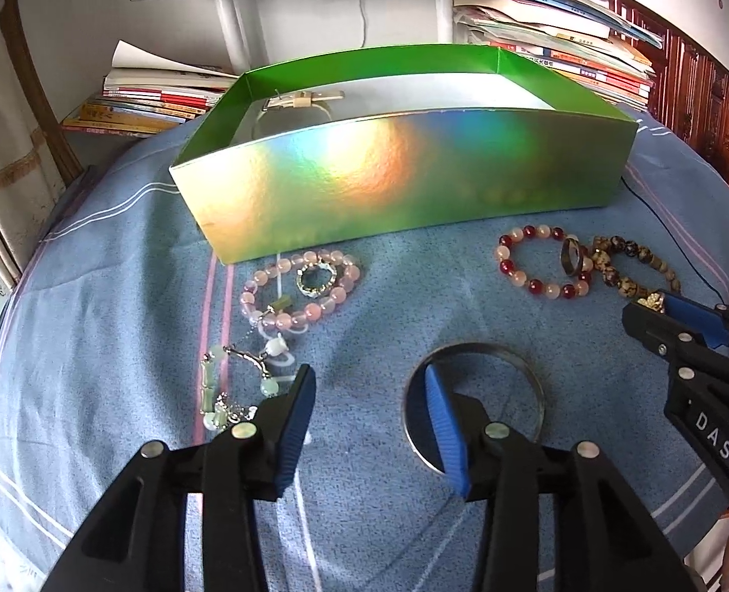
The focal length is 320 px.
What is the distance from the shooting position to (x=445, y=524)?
0.297ft

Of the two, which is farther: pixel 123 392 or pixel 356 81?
pixel 356 81

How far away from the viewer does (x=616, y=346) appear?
11.9 centimetres

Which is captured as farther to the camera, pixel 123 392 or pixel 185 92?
pixel 185 92

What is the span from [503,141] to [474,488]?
5.78 inches

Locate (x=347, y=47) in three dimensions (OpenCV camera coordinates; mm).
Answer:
(-31, -443, 434)

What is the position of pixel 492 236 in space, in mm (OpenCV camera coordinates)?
(74, -34, 170)

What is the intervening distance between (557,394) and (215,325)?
169 millimetres

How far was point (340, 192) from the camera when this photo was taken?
0.148 m

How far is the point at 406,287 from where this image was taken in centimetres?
15.5

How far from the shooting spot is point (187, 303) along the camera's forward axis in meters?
0.165

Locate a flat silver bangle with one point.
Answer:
(518, 371)

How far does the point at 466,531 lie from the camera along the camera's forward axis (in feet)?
0.287

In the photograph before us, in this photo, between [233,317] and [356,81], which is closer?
[233,317]

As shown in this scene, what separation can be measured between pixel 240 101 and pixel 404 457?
0.286 meters

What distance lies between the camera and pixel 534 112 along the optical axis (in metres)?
0.118

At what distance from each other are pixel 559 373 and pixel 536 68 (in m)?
0.259

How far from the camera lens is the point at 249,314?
0.150 m
